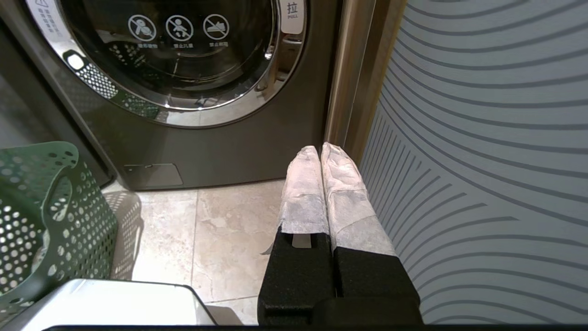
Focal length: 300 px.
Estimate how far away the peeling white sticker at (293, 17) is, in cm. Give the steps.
Physical size ≈ 4.9 cm
Edges: (281, 17), (304, 17)
Size in pixels = 304 − 281 = 23 px
Distance from the camera = focal length × physical size ÷ size in pixels = 300 × 4.9 ÷ 23 = 63.9 cm
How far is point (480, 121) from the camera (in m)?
0.199
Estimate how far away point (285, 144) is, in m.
0.932
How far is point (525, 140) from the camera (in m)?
0.168
